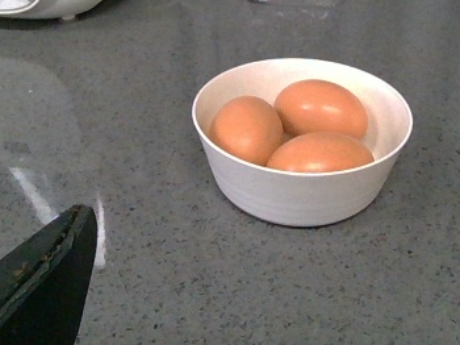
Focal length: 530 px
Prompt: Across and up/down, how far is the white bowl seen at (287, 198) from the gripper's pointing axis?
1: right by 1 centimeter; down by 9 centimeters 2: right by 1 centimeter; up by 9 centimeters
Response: 1

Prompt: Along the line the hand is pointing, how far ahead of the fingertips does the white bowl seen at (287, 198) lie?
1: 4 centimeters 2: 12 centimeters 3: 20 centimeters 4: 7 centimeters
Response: 2

